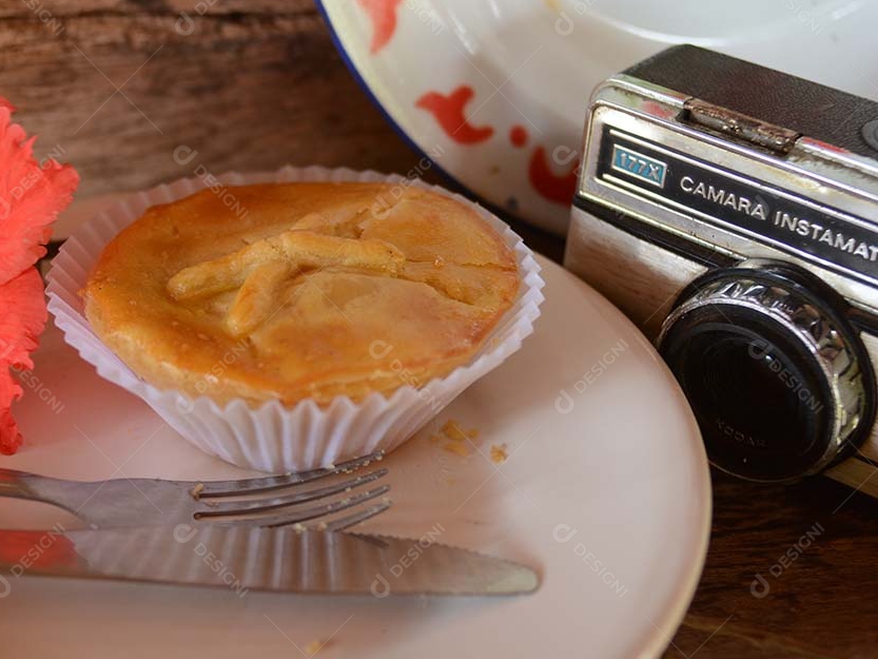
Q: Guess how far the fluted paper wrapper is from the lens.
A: 25.4 cm
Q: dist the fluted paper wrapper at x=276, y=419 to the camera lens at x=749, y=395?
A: 8.8 cm
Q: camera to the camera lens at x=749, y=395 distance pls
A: 27.4 cm
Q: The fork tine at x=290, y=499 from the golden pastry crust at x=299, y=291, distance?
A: 3.7 cm
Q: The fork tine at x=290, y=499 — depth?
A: 25.9 cm
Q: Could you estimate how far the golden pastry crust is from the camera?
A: 26.8 cm
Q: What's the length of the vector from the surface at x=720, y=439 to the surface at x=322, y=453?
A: 7.3 cm
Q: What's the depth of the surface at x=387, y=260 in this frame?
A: 27.4 cm
